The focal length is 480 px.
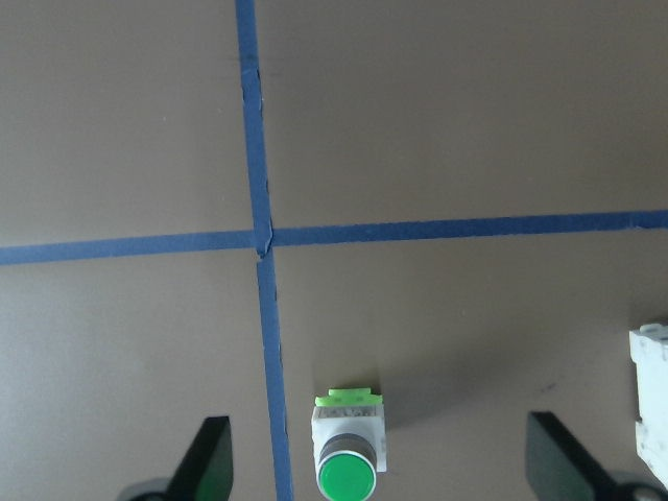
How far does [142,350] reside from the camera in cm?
27.6

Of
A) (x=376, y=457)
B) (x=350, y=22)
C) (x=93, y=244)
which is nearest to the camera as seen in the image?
(x=376, y=457)

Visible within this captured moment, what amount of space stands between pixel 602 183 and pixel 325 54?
0.16 m

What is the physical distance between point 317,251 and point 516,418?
0.14 metres

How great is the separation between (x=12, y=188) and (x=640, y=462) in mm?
384

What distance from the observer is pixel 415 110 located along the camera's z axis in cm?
25.1

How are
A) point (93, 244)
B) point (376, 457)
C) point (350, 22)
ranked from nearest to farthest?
point (376, 457) → point (350, 22) → point (93, 244)

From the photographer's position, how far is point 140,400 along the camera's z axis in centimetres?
28.0

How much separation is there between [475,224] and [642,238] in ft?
0.29

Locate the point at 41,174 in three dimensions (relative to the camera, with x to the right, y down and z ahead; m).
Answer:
(-0.165, -0.040, 0.265)

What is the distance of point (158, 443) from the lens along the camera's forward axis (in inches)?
11.16

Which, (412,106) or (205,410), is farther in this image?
(205,410)

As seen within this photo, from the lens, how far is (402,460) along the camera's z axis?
0.28 meters

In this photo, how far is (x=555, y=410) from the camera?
26.8 cm

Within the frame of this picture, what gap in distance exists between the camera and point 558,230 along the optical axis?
0.836 ft

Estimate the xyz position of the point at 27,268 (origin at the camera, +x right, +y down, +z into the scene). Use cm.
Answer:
(-17.7, 1.2, 27.3)

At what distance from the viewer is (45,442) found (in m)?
0.29

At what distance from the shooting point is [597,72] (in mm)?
243

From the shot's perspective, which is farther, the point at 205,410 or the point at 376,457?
the point at 205,410

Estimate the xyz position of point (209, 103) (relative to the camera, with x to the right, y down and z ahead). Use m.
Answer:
(-0.069, -0.076, 0.256)

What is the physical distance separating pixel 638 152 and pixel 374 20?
152 mm

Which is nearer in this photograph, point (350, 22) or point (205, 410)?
point (350, 22)

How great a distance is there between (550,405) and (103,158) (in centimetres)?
28.1
